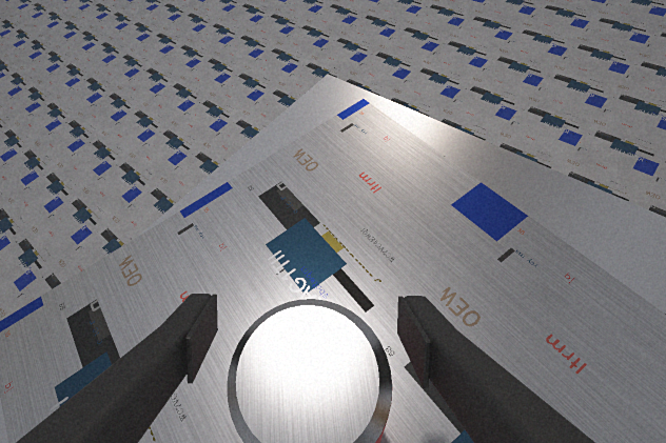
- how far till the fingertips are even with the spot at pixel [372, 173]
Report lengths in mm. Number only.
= 192
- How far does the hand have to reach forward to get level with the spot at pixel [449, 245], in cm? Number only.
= 13.7
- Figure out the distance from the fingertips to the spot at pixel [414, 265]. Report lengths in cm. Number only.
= 15.2
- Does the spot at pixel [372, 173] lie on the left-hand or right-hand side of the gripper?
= right
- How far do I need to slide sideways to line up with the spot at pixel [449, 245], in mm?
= right: 103
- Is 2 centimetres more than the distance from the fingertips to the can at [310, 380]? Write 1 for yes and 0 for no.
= 0
